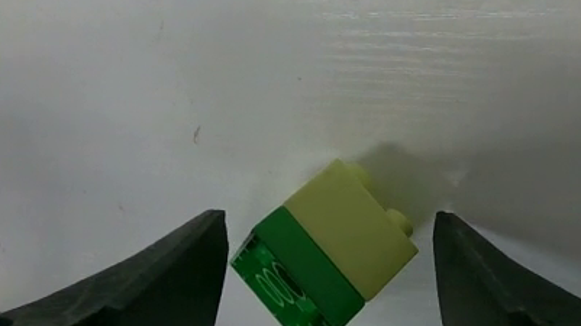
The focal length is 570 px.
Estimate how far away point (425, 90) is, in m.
0.147
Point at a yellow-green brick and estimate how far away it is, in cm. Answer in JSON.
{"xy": [361, 236], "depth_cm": 13.4}
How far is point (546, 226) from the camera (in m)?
0.144
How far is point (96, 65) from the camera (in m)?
0.200
